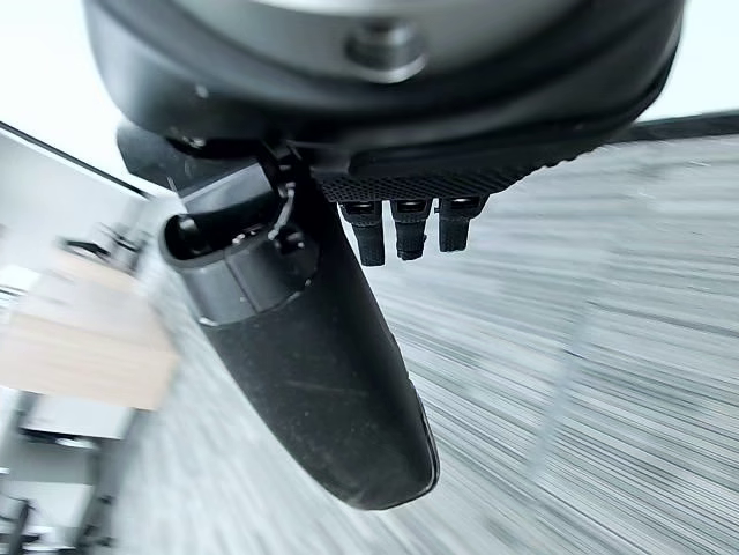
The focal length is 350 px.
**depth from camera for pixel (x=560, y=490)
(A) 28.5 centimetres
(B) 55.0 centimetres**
(B) 55.0 centimetres

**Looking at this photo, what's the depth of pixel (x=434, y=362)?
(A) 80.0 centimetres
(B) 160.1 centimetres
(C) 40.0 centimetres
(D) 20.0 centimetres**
(A) 80.0 centimetres

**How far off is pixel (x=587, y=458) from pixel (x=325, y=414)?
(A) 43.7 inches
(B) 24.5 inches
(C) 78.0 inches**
(B) 24.5 inches

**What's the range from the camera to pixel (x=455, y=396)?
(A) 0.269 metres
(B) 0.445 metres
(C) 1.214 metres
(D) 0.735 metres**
(D) 0.735 metres

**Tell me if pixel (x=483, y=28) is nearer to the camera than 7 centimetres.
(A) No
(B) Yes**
(B) Yes

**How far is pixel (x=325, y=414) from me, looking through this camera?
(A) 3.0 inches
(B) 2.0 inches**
(A) 3.0 inches

